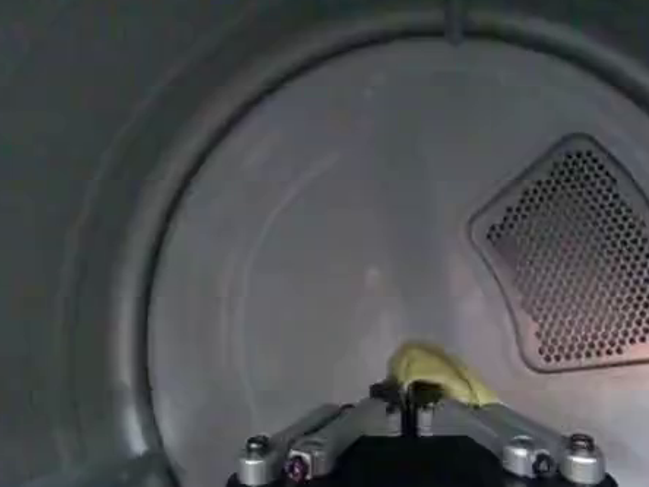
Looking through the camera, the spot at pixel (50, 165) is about 43.3 centimeters away.
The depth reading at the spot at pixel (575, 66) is 45.6 centimeters.
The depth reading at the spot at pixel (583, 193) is 46.2 centimeters.
